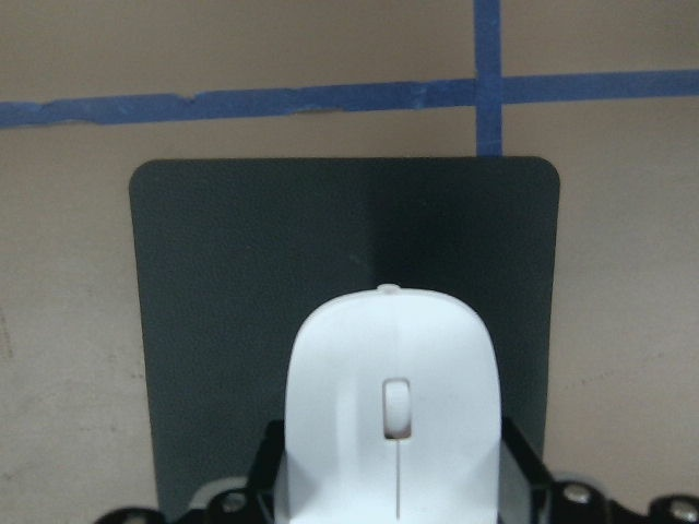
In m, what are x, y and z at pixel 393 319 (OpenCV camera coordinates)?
(0.012, 0.016, 0.141)

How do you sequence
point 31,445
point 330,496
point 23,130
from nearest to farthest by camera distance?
point 330,496
point 23,130
point 31,445

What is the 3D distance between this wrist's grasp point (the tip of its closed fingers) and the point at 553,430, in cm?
9.4

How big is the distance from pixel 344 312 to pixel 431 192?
76 millimetres

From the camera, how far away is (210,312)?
0.656 ft

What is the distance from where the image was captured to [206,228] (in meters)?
0.194

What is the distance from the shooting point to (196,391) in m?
0.206

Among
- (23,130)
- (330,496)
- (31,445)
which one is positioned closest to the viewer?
(330,496)

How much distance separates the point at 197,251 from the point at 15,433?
0.355 feet

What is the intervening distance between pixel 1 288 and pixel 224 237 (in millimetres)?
89

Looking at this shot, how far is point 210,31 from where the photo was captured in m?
0.182

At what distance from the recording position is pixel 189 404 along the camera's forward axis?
8.14 inches

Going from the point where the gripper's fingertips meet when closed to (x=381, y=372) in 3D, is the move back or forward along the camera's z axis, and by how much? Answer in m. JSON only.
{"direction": "back", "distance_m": 0.020}

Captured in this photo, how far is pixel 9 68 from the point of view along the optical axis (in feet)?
0.596

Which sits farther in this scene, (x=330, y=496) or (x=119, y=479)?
(x=119, y=479)

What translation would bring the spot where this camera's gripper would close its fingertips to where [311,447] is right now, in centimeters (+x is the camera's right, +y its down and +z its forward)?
(-2.3, -0.7, -2.0)

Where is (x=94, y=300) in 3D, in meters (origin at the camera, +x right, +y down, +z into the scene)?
(-0.100, 0.015, 0.198)

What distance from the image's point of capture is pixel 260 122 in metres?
0.189

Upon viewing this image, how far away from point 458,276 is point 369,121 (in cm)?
6.9

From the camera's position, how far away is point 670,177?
19.9cm

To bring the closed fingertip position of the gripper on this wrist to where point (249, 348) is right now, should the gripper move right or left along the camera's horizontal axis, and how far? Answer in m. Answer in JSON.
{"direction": "left", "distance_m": 0.053}

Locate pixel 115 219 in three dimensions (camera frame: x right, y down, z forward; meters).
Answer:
(-0.090, -0.016, 0.193)

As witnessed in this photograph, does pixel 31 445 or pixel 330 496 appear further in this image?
pixel 31 445

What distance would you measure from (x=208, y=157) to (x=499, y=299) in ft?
0.414

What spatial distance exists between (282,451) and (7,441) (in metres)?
0.143

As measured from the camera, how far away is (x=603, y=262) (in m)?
0.204
